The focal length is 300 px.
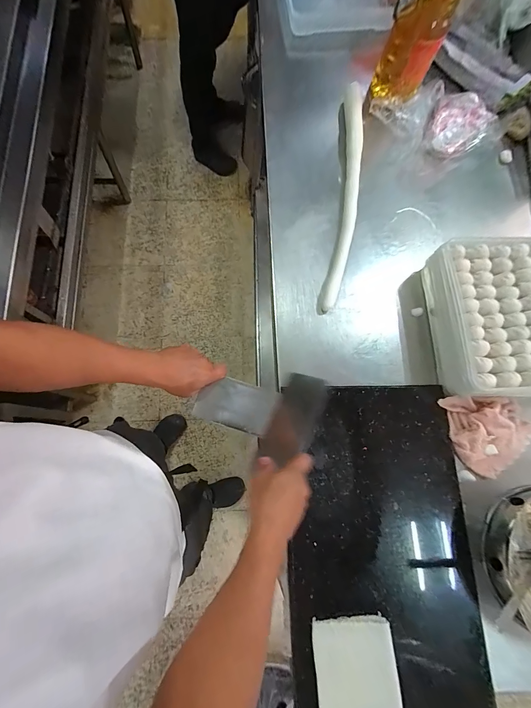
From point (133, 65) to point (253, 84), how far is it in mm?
1279

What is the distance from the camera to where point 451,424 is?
0.58m

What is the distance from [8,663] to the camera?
14.1 centimetres

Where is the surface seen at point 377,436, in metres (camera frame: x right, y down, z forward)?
(0.201, 0.154, 0.562)

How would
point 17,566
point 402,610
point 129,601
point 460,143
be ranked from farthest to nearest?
1. point 460,143
2. point 402,610
3. point 129,601
4. point 17,566

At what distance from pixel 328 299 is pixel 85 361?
1.571 feet

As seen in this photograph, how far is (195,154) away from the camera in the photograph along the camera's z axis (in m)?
1.76

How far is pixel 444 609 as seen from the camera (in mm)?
514

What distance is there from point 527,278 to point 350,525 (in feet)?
1.83

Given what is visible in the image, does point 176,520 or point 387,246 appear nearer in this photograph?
point 176,520

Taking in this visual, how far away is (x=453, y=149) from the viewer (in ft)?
2.54

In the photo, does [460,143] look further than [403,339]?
Yes

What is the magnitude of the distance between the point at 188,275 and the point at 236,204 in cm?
48.6

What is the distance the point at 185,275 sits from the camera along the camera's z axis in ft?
5.15

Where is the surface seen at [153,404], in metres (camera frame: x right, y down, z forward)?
(-0.546, 0.243, 1.368)

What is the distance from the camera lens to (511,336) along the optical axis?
0.57 m

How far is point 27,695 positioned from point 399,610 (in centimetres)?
54.4

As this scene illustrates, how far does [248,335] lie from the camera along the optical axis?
1.49m

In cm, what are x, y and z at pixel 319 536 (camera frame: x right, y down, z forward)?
(9.0, 31.5, 50.6)

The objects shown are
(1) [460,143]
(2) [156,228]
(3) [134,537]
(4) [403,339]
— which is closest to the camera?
(3) [134,537]

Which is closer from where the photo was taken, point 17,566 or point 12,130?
point 17,566

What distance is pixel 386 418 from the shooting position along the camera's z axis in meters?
0.57

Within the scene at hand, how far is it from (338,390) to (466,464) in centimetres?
27.3
